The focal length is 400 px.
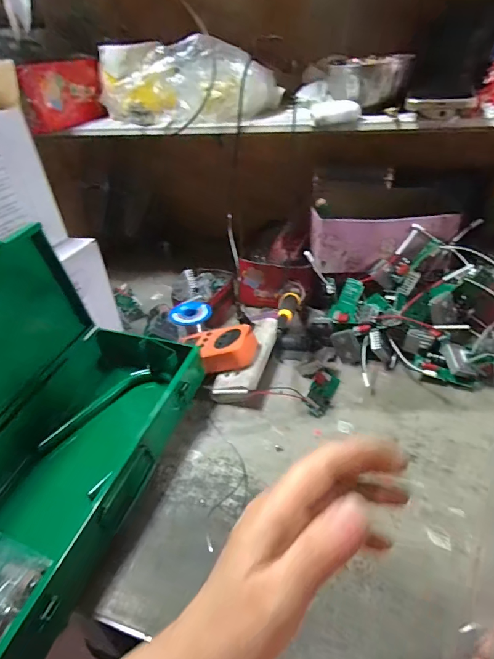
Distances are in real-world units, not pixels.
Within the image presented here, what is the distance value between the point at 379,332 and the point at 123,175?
24.89 inches

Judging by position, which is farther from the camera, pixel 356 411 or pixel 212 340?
pixel 212 340

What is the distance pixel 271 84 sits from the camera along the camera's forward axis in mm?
592

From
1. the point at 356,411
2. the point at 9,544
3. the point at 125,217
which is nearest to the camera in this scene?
the point at 9,544

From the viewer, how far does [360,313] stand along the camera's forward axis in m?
0.574

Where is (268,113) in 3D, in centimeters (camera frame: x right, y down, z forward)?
(3.3, -33.3, 62.2)

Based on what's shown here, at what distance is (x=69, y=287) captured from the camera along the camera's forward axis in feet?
1.722

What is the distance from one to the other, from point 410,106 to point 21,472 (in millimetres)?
621

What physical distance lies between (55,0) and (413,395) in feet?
2.788

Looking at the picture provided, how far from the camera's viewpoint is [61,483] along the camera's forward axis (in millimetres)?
461

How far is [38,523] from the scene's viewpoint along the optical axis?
16.84 inches

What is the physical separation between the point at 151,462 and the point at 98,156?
65.8 centimetres

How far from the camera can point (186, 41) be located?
1.712ft

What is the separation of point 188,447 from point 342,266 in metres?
0.349

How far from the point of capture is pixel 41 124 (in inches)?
24.53

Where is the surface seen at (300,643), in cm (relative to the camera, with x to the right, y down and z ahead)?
(4.2, 24.5, 31.6)

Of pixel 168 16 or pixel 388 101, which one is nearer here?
pixel 388 101

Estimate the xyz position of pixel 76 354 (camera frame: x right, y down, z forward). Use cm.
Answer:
(-22.6, 3.3, 53.7)

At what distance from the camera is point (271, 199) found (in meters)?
0.838

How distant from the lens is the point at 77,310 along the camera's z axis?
545 millimetres

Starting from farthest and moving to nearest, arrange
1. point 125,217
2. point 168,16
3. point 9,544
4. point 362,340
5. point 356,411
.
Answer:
point 125,217 > point 168,16 > point 362,340 > point 356,411 > point 9,544

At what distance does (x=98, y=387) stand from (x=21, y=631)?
1.007 ft

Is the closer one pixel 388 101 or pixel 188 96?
pixel 388 101
